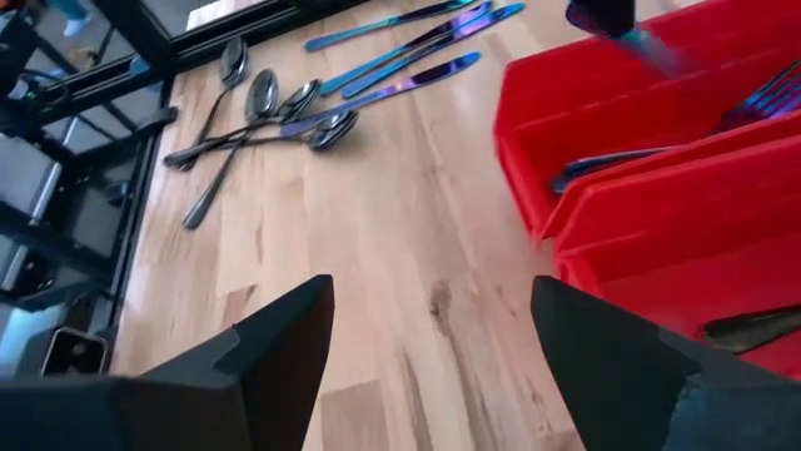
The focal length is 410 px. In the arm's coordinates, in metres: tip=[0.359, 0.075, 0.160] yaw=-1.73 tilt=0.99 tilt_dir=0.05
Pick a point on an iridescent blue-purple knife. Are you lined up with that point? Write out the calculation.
Iridescent blue-purple knife: at (457, 64)
Where the gripper would land if lowered vertically: (503, 406)
Error right in the picture ≈ -0.002 m
Error up in the picture ≈ 0.325 m
Picture right, in the arm's axes = (cos(yaw), sin(yaw)) = (cos(-1.73), sin(-1.73)) = (-0.159, -0.987)
Picture up, in the arm's axes = (-sin(yaw), cos(yaw)) = (0.987, -0.159)
Move = error right · picture right + error up · picture up = -0.002 · (-0.159, -0.987) + 0.325 · (0.987, -0.159) = (0.321, -0.050) m
Goal = tip + move = (0.359, 0.075) + (0.321, -0.050) = (0.680, 0.025) m
Length of the move = √(0.321² + (-0.050)²) = 0.325 m
Lined up (within 0.02 m)? 0.325 ≥ 0.02, so no
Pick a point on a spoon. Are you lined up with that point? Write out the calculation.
Spoon: at (263, 94)
Where the gripper would land if lowered vertically: (503, 406)
Error right in the picture ≈ -0.214 m
Error up in the picture ≈ 0.326 m
Picture right, in the arm's axes = (cos(yaw), sin(yaw)) = (cos(-1.73), sin(-1.73)) = (-0.159, -0.987)
Picture up, in the arm's axes = (-sin(yaw), cos(yaw)) = (0.987, -0.159)
Move = error right · picture right + error up · picture up = -0.214 · (-0.159, -0.987) + 0.326 · (0.987, -0.159) = (0.356, 0.159) m
Goal = tip + move = (0.359, 0.075) + (0.356, 0.159) = (0.715, 0.234) m
Length of the move = √(0.356² + 0.159²) = 0.390 m
Lined up (within 0.02 m)? 0.390 ≥ 0.02, so no
